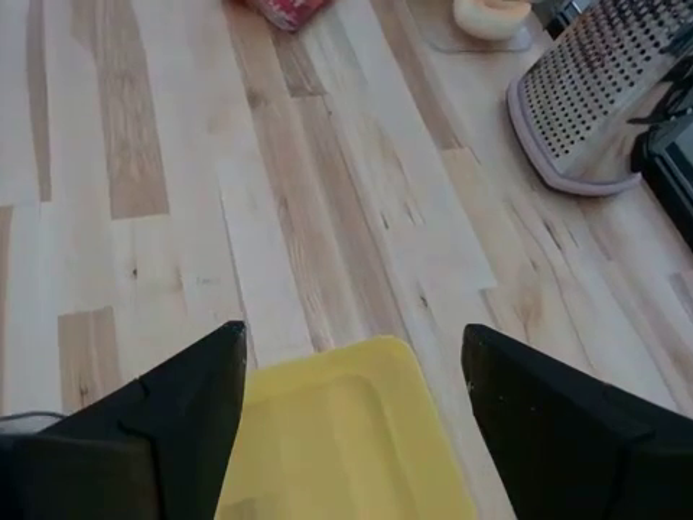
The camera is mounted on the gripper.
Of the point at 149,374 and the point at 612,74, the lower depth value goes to the point at 149,374.
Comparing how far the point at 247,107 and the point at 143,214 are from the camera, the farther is the point at 247,107.
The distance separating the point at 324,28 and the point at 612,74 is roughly 294 mm.
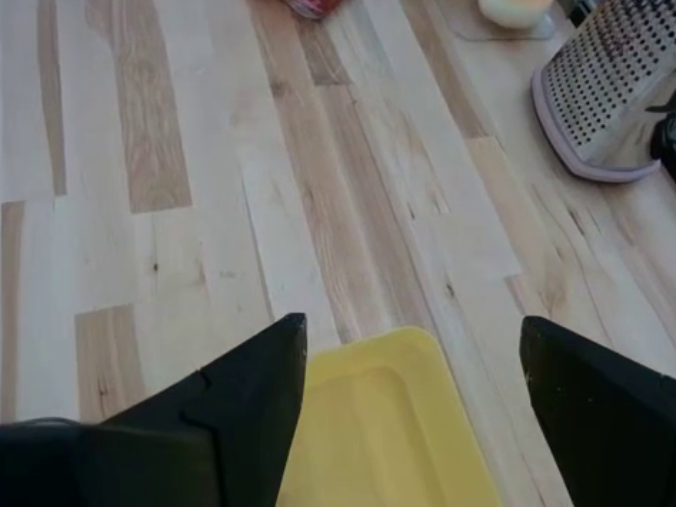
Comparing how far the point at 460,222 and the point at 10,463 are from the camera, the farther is the point at 460,222.
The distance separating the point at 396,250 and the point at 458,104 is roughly 192 mm.
